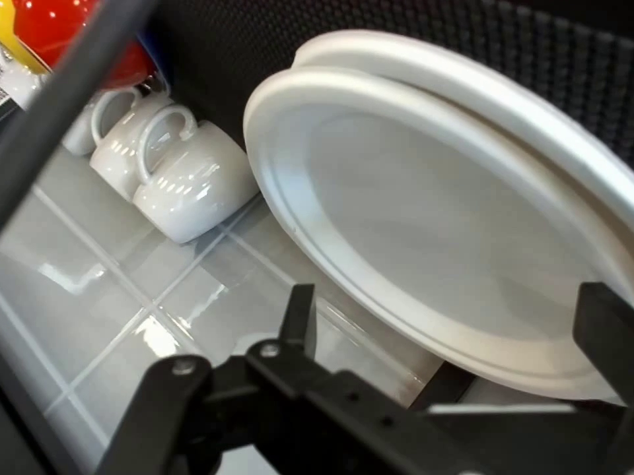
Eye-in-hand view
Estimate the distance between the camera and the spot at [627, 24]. 0.104 m
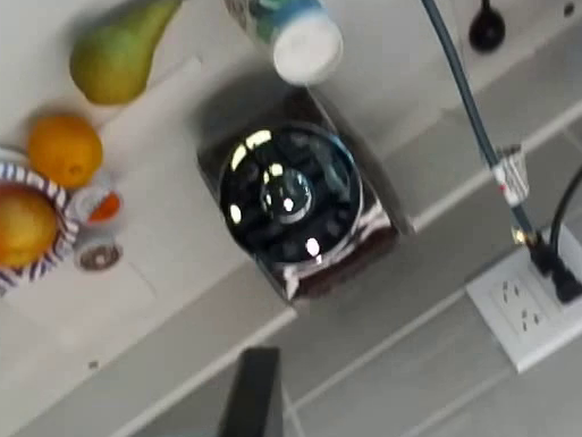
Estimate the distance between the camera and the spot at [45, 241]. 0.765 m
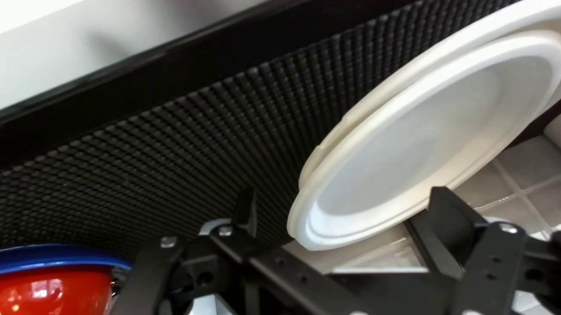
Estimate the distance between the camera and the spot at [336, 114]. 0.188 m
